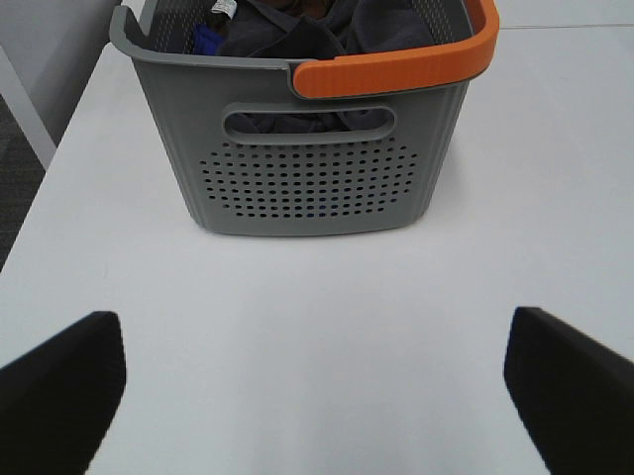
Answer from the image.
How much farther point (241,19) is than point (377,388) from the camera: 0.22 meters.
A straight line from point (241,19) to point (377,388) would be 0.44 meters long.
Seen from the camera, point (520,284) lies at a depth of 0.42 meters.
